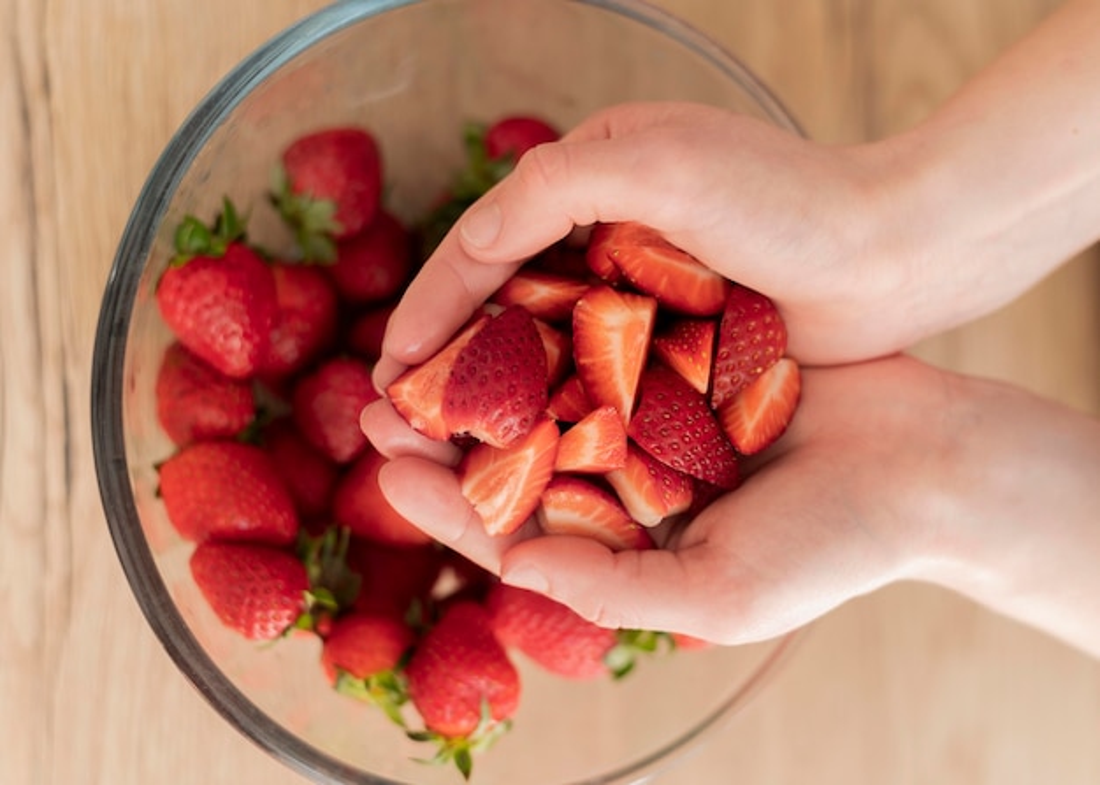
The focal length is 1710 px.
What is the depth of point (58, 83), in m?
0.433
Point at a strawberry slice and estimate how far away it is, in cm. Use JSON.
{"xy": [661, 269], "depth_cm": 41.6}
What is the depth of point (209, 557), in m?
0.412
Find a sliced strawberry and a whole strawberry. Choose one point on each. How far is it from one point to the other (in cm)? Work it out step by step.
Sliced strawberry: at (498, 381), depth ~ 39.3 cm
Whole strawberry: at (227, 494), depth ~ 41.3 cm
Difference in the image plane ~ 7.1 cm
Depth difference = 41.3 - 39.3 = 2.0 cm
Distance = sqrt(difference in the image plane**2 + depth difference**2) = sqrt(7.1**2 + 2.0**2) = 7.4 cm
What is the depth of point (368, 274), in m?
0.446
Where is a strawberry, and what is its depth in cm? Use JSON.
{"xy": [463, 685], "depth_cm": 42.0}
